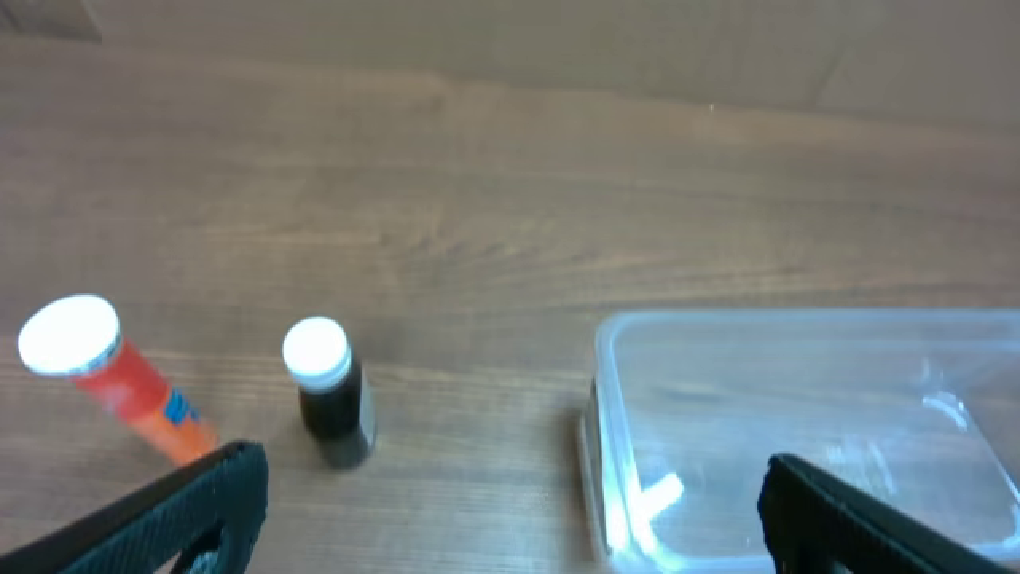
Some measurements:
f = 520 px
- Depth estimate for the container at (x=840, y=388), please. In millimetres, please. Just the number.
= 391
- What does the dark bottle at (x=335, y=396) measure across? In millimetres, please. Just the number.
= 35
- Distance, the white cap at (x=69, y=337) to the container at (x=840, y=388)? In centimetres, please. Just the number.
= 47.3
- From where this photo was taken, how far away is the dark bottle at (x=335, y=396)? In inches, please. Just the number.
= 10.3
